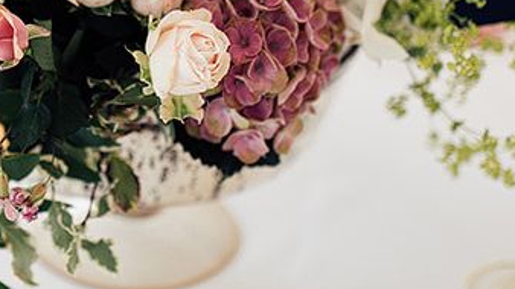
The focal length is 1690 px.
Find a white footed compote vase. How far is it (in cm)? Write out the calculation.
Position in the image: (159, 218)
Edge pixels: (43, 260), (308, 133)
Apparent span = sqrt((308 - 43)^2 + (260 - 133)^2) = 294 px
Physical span ≈ 15.7 cm
Depth = focal length * physical span / apparent span = 1690 * 15.7 / 294 = 90.2 cm
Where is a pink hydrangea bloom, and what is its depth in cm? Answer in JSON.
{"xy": [259, 29], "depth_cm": 77.0}
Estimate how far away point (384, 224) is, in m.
0.949
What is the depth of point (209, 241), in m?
0.925
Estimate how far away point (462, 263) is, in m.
0.918
